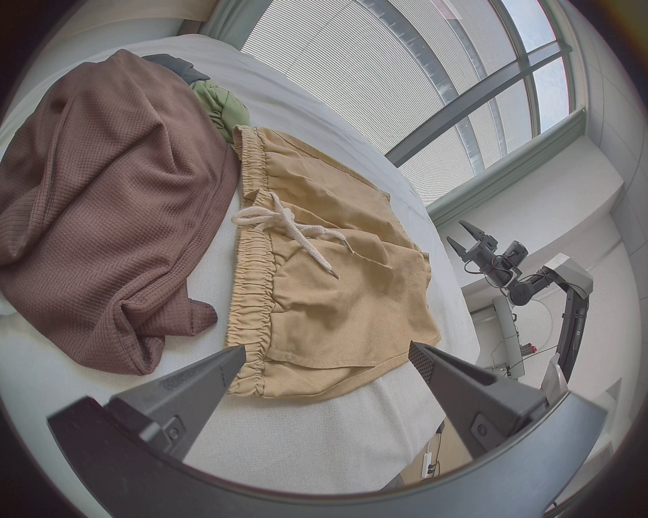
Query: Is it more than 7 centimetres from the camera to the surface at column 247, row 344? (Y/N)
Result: Y
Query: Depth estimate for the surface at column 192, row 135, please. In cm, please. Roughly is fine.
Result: 13 centimetres
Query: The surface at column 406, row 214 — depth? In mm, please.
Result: 653 millimetres
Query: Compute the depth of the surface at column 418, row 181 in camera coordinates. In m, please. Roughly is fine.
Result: 1.45 metres
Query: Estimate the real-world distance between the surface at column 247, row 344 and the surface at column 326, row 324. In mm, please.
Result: 82 millimetres
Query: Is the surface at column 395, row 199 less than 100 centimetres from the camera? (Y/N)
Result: Y
